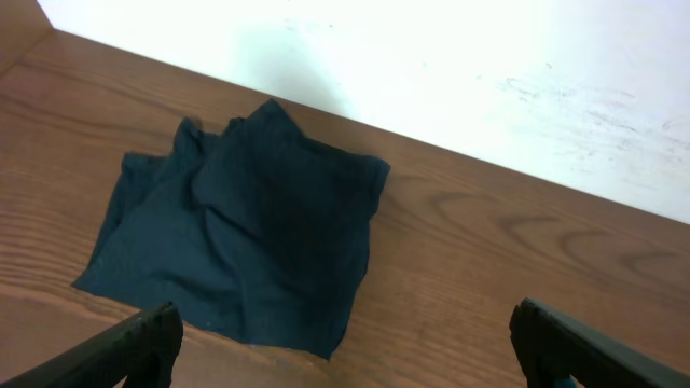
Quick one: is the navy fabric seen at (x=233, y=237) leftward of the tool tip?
yep

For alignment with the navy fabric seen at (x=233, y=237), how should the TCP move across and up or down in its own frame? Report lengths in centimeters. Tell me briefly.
Move 12.4 cm left and 13.6 cm down.

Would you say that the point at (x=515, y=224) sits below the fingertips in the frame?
Nope.

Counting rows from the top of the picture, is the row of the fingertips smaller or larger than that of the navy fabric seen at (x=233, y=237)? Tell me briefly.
The row number is larger for the fingertips.

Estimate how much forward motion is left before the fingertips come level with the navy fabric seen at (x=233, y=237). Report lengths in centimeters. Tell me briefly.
24.9 cm in the pointing direction.

